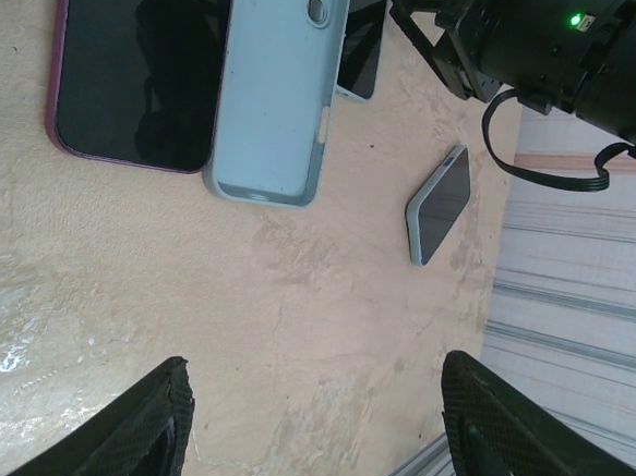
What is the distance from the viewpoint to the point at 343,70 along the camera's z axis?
27.7 cm

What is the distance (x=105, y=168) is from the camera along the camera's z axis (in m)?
0.172

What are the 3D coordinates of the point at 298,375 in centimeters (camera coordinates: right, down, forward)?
(-1.4, 9.7, 30.1)

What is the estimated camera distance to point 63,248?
164 millimetres

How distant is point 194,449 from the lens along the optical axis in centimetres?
23.4

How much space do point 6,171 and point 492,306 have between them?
29.82 inches

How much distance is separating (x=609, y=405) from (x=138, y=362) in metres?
0.722

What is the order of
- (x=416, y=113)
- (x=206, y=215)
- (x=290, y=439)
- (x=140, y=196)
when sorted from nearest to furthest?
(x=140, y=196)
(x=206, y=215)
(x=290, y=439)
(x=416, y=113)

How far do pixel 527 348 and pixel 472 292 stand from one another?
0.660 feet

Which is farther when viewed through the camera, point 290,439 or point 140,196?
point 290,439

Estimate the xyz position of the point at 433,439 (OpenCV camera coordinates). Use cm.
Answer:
(15.2, 26.6, 56.7)

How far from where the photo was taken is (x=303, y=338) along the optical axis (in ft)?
0.988

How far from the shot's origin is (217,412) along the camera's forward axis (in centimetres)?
24.4

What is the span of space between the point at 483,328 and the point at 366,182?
0.458 m

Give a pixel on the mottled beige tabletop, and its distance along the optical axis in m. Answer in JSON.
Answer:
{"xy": [292, 329], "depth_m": 0.289}

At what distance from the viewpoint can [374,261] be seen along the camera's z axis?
0.367 meters

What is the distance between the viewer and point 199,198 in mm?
212

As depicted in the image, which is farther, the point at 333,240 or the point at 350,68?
the point at 333,240
